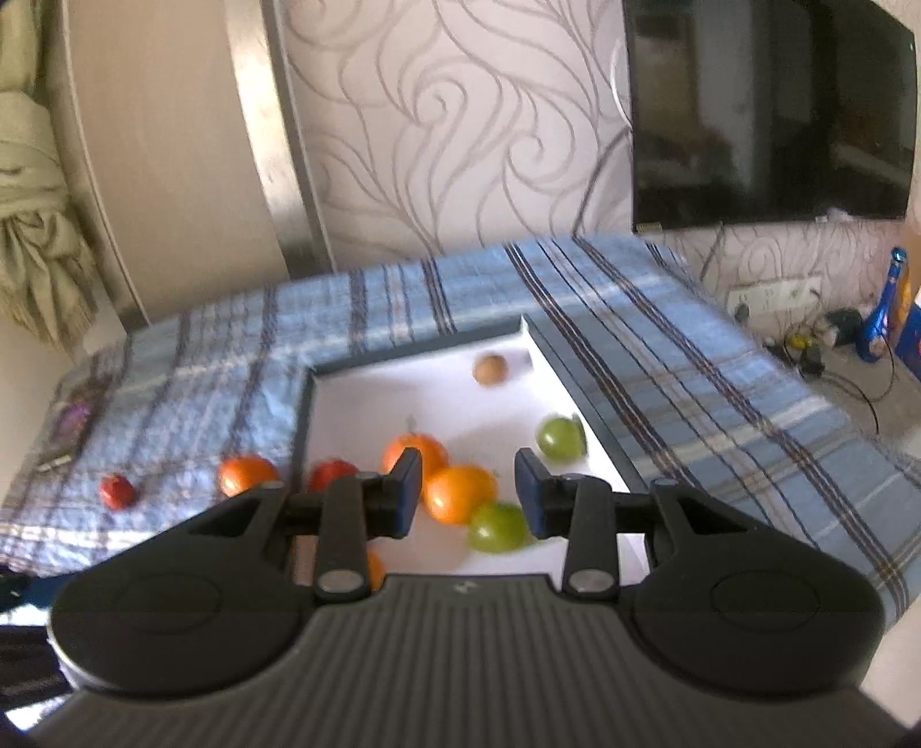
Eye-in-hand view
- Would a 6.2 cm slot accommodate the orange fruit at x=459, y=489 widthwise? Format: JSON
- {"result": true}
